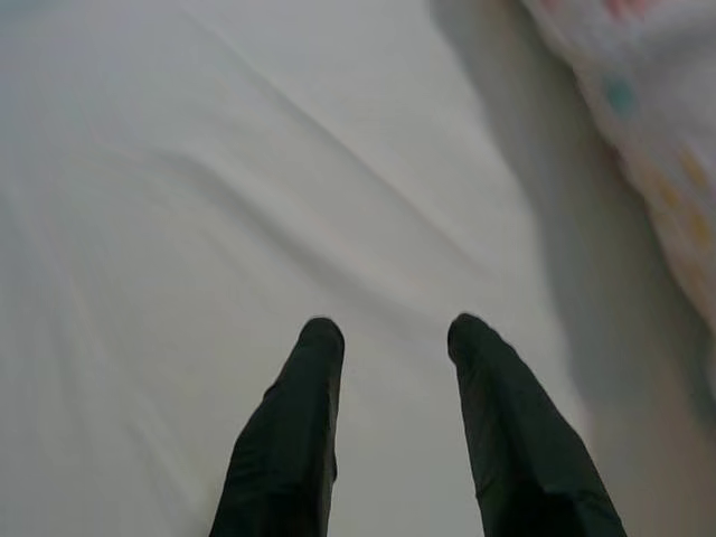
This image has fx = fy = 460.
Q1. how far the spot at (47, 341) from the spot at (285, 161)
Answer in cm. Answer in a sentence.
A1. That's roughly 16.9 centimeters.

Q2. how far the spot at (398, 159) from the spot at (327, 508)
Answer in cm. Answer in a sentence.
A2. That's roughly 24.8 centimeters.

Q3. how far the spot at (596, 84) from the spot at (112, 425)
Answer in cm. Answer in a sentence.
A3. That's roughly 32.7 centimeters.

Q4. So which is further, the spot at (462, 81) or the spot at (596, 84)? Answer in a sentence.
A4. It's the spot at (462, 81).

